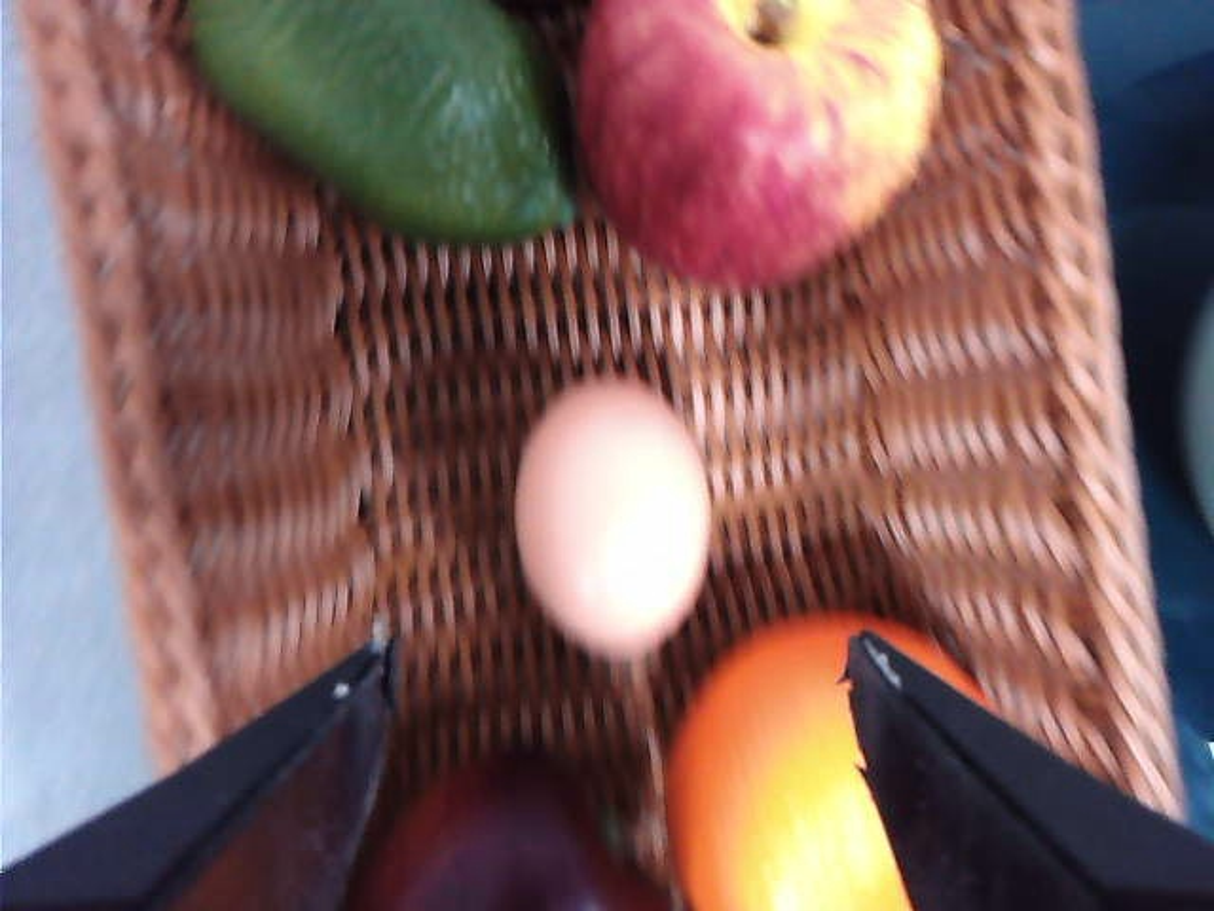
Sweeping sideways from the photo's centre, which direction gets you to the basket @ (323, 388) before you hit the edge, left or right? Left
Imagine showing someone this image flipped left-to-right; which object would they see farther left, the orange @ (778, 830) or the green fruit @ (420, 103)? The orange
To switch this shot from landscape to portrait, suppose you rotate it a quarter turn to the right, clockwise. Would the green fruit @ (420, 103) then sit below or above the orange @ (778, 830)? Above
